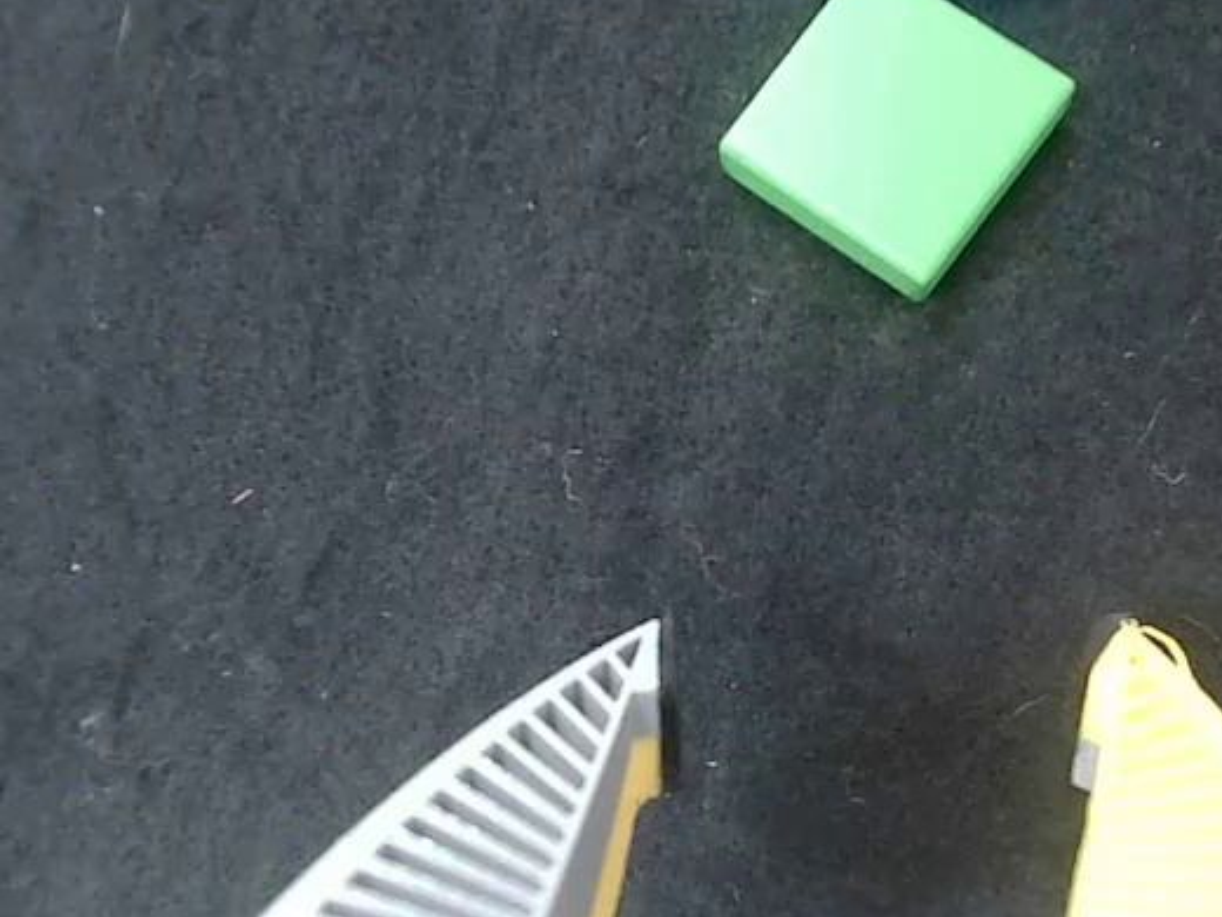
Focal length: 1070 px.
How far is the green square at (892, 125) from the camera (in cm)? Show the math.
Actual size ~ 3.6 cm
Endpoints: (814, 230), (974, 19)
Size in pixels = sqrt((974 - 814)**2 + (230 - 19)**2) = 265 px
Distance from the camera = focal length * actual size / size in pixels = 1070 * 3.6 / 265 = 14.5 cm
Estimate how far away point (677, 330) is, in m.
0.154
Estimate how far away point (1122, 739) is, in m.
0.106
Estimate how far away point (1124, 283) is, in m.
0.148
